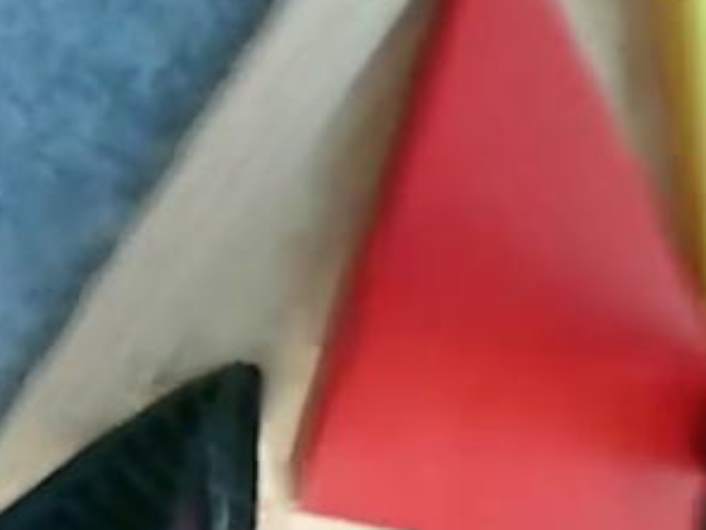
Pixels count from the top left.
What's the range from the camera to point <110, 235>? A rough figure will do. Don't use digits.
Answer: One hundred fifteen millimetres
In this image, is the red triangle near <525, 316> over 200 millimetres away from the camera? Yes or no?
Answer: No
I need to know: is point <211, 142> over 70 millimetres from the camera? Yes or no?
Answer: Yes
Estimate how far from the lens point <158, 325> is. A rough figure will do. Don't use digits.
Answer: One hundred sixteen millimetres
